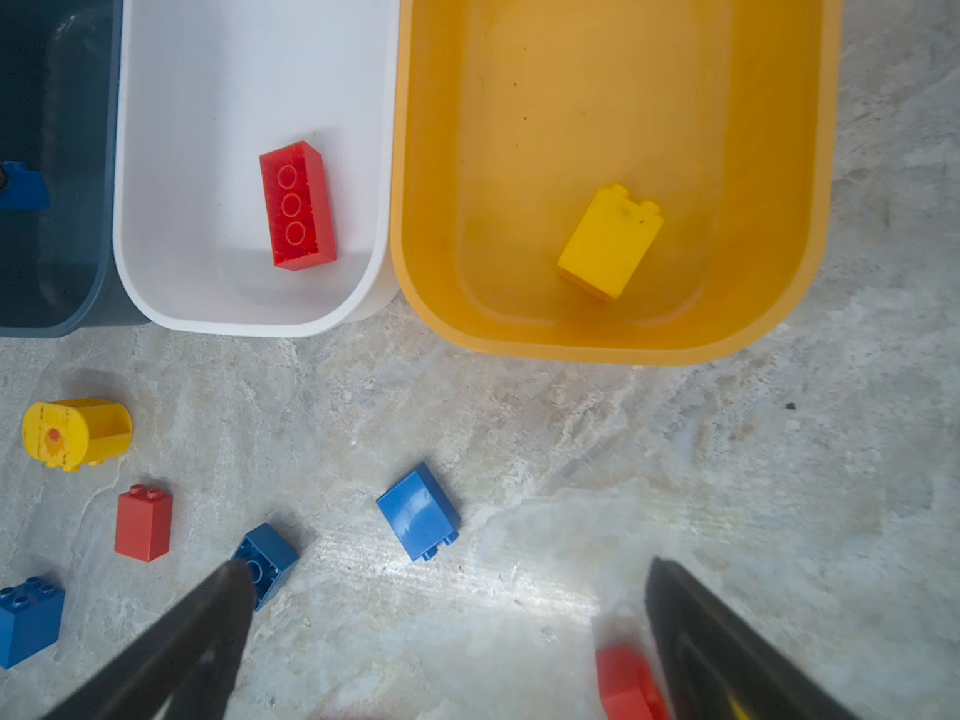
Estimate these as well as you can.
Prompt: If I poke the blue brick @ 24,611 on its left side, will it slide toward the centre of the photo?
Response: Yes

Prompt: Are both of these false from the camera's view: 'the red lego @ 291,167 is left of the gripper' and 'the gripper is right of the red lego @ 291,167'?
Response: No

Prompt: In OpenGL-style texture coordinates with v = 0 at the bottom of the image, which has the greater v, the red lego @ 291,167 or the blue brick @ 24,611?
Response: The red lego

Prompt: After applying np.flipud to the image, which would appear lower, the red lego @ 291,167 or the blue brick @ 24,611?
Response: The red lego

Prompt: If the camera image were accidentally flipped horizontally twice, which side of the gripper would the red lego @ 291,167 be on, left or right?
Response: Left

